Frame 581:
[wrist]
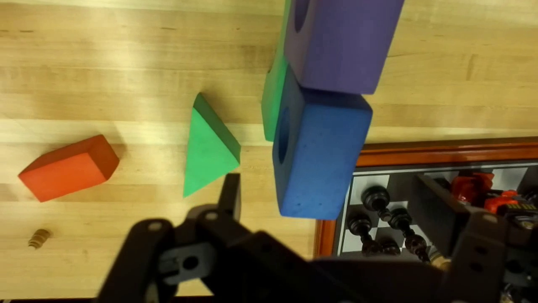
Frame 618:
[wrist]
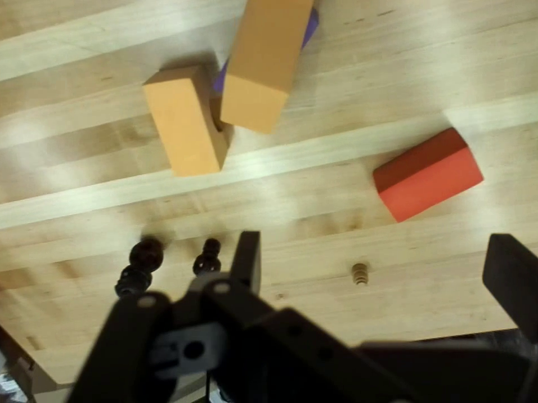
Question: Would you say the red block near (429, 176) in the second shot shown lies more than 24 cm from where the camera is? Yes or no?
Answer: yes

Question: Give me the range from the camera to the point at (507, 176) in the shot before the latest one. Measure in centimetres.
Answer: 35 cm

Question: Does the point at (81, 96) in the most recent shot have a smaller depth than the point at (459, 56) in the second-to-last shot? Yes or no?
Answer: no

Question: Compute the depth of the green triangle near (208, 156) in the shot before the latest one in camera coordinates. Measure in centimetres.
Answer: 29 cm

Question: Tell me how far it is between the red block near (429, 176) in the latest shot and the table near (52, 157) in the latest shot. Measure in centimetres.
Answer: 32 cm

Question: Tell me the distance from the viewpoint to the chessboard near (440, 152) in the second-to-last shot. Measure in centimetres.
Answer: 34 cm

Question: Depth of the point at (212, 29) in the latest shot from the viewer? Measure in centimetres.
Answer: 30 cm

